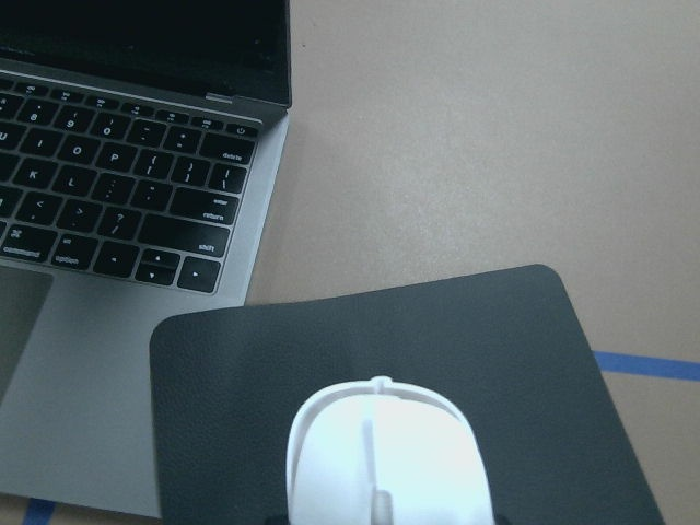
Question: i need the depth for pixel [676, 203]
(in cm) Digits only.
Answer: 30.5

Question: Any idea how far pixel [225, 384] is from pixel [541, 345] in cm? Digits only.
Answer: 15.4

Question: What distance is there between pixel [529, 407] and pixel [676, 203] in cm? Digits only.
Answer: 16.7

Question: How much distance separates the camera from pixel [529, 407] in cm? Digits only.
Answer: 23.8

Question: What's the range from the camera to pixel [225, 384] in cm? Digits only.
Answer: 22.4

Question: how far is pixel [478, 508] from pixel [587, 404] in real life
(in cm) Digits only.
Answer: 11.8

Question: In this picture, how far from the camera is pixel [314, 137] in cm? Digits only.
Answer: 29.2

